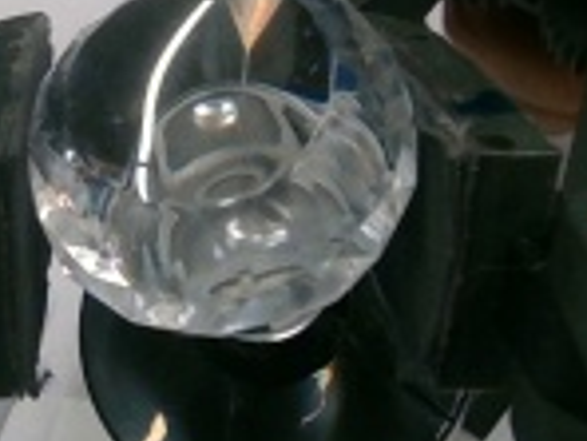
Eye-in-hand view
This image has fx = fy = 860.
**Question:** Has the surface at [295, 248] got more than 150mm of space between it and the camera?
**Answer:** No.

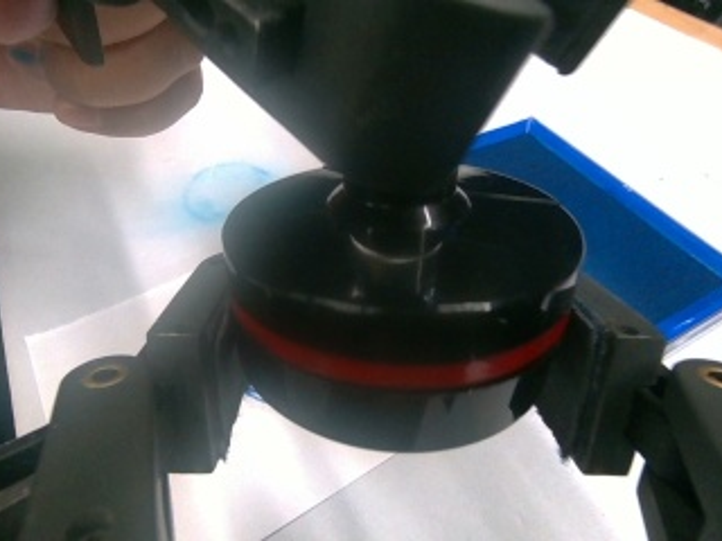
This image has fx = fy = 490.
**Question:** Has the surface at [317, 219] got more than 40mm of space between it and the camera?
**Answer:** Yes.

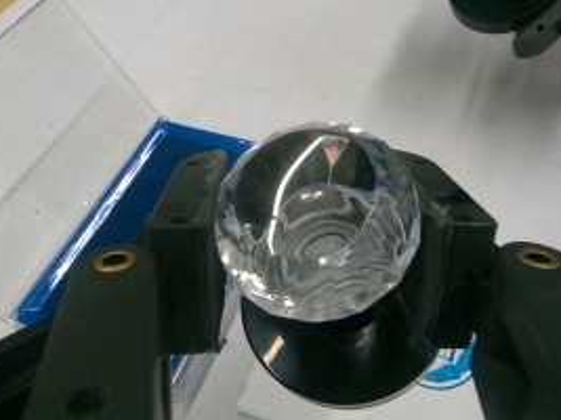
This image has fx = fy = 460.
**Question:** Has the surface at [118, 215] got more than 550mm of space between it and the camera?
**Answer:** No.

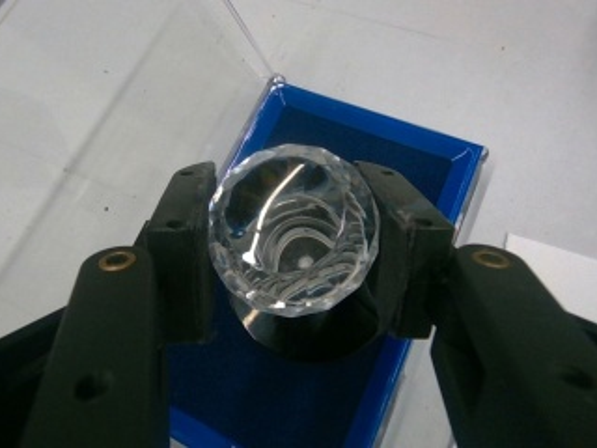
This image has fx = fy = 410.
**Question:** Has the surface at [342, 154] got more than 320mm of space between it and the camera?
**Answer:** No.

